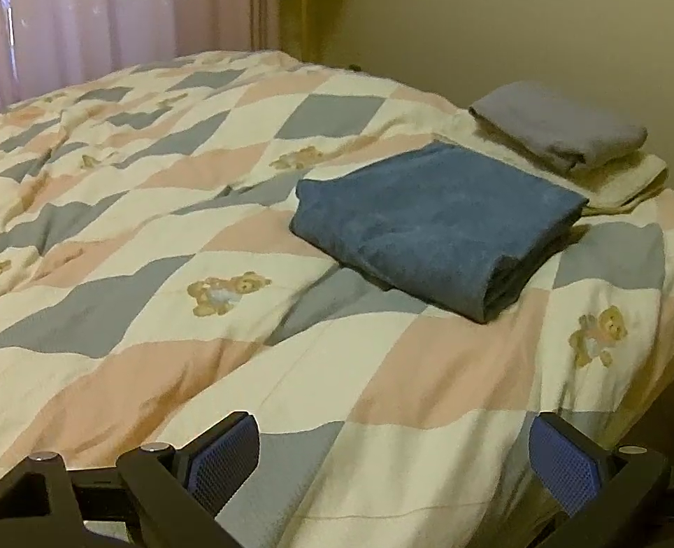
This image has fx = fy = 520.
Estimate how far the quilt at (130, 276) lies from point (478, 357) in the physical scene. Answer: That's roughly 33.3 cm.
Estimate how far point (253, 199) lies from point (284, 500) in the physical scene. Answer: That's roughly 43.5 cm.
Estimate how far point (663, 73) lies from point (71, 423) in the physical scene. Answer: That's roughly 167.5 cm.
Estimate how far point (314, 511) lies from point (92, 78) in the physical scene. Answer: That's roughly 202.7 cm.
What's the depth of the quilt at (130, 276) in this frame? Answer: Looks like 48.4 cm.
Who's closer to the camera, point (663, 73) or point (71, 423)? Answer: Point (71, 423).
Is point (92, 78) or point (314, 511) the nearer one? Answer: Looks like point (314, 511).
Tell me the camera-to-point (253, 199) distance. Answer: Maybe 64.1 cm.
